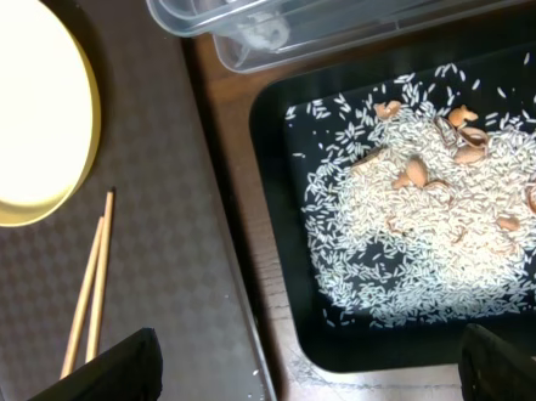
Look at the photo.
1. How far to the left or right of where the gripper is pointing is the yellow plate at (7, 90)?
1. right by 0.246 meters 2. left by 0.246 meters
2
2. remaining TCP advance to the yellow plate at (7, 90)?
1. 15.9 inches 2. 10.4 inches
2
